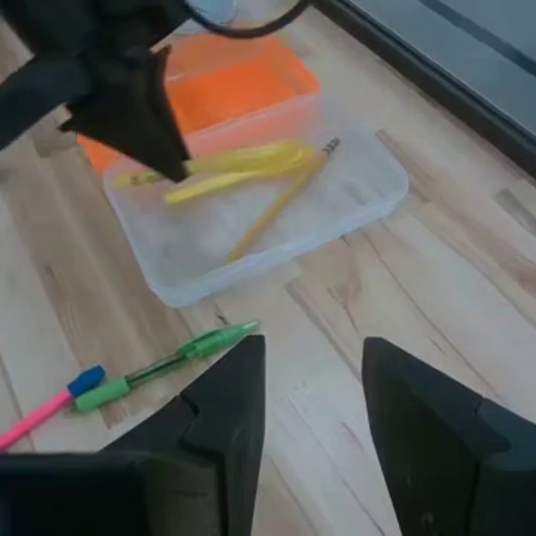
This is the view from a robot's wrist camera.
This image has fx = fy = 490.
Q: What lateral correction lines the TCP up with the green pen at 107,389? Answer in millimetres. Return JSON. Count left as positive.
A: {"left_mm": 118}
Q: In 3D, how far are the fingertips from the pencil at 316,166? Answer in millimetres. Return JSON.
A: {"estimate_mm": 338}
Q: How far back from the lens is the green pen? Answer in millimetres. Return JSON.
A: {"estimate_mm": 319}
